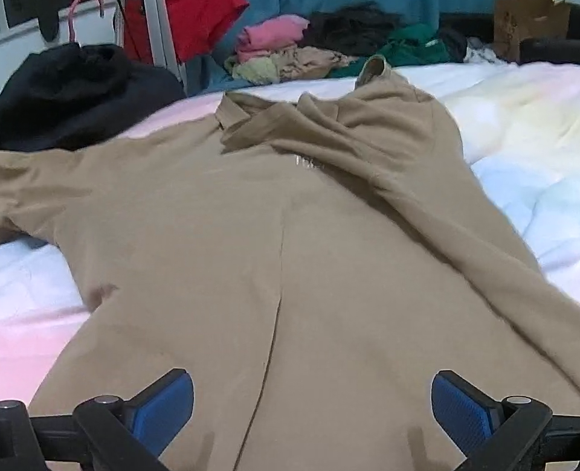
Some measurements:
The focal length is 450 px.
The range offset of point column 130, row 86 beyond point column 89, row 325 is 314 millimetres.
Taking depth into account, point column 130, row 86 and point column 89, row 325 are 420 millimetres apart.
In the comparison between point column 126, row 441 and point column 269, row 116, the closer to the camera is point column 126, row 441.
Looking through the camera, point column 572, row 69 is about 681 millimetres away.
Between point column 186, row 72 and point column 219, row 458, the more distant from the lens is point column 186, row 72.
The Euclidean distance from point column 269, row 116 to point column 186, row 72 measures 1078 millimetres.
